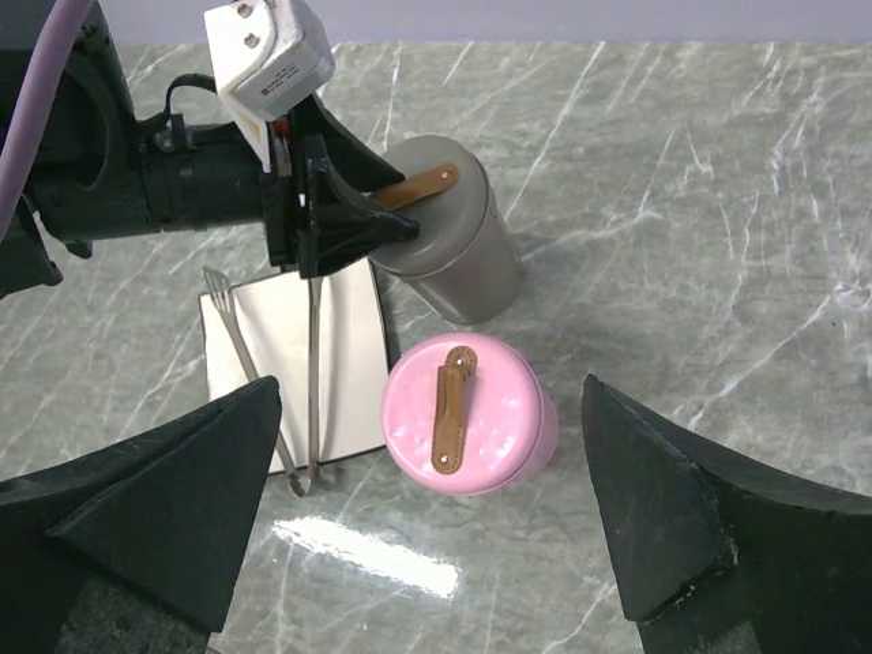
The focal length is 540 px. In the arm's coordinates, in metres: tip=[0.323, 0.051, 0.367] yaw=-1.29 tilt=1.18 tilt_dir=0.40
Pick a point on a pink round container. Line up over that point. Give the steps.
Pink round container: pixel (510, 443)
Going straight down, the gripper lands at: (537, 442)
Offset right in the image ≈ -0.015 m
Offset up in the image ≈ -0.001 m
Image right, in the arm's axes = (cos(yaw), sin(yaw)) = (cos(-1.29), sin(-1.29)) = (0.277, -0.961)
Image up, in the arm's axes = (-sin(yaw), cos(yaw)) = (0.961, 0.277)
Move = offset right * image right + offset up * image up = -0.015 * (0.277, -0.961) + (-0.001) * (0.961, 0.277) = (-0.005, 0.014) m
New position = tip + move = (0.323, 0.051) + (-0.005, 0.014) = (0.318, 0.065) m
Length of the move = sqrt((-0.005)^2 + 0.014^2) = 0.015 m
Lined up before the move (within 0.02 m)? 0.015 < 0.02, so yes
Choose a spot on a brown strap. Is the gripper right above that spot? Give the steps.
Brown strap: pixel (450, 425)
Going straight down, the gripper lands at: (537, 442)
Offset right in the image ≈ -0.052 m
Offset up in the image ≈ 0.011 m
Image right, in the arm's axes = (cos(yaw), sin(yaw)) = (cos(-1.29), sin(-1.29)) = (0.277, -0.961)
Image up, in the arm's axes = (-sin(yaw), cos(yaw)) = (0.961, 0.277)
Move = offset right * image right + offset up * image up = -0.052 * (0.277, -0.961) + 0.011 * (0.961, 0.277) = (-0.004, 0.053) m
New position = tip + move = (0.323, 0.051) + (-0.004, 0.053) = (0.319, 0.104) m
Length of the move = sqrt((-0.004)^2 + 0.053^2) = 0.053 m
Lined up (within 0.02 m)? 0.053 >= 0.02, so no
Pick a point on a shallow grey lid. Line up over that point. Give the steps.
Shallow grey lid: pixel (450, 217)
Going straight down, the gripper lands at: (537, 442)
Offset right in the image ≈ -0.049 m
Offset up in the image ≈ 0.154 m
Image right, in the arm's axes = (cos(yaw), sin(yaw)) = (cos(-1.29), sin(-1.29)) = (0.277, -0.961)
Image up, in the arm's axes = (-sin(yaw), cos(yaw)) = (0.961, 0.277)
Move = offset right * image right + offset up * image up = -0.049 * (0.277, -0.961) + 0.154 * (0.961, 0.277) = (0.134, 0.090) m
New position = tip + move = (0.323, 0.051) + (0.134, 0.090) = (0.457, 0.141) m
Length of the move = sqrt(0.134^2 + 0.090^2) = 0.161 m
Lined up before the move (within 0.02 m)? 0.161 >= 0.02, so no
